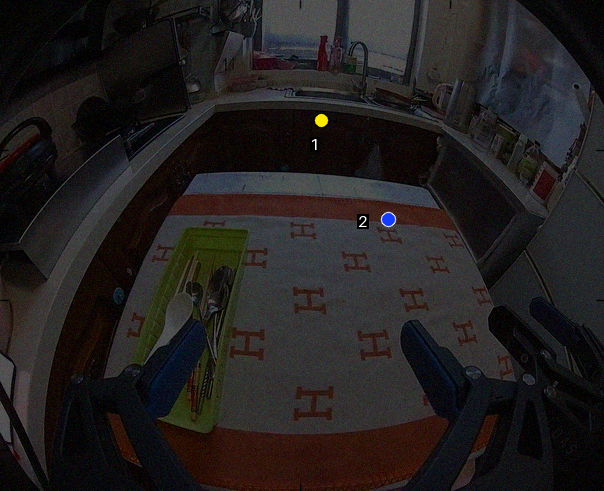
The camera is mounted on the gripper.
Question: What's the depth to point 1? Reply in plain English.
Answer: Relative to the camera, point 1 sits at a depth of 35.2 inches.

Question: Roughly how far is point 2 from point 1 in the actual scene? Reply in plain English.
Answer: The distance separating point 2 and point 1 is roughly 26.4 inches.

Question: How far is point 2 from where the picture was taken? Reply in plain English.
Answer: The camera is separated from point 2 by 18.8 inches.

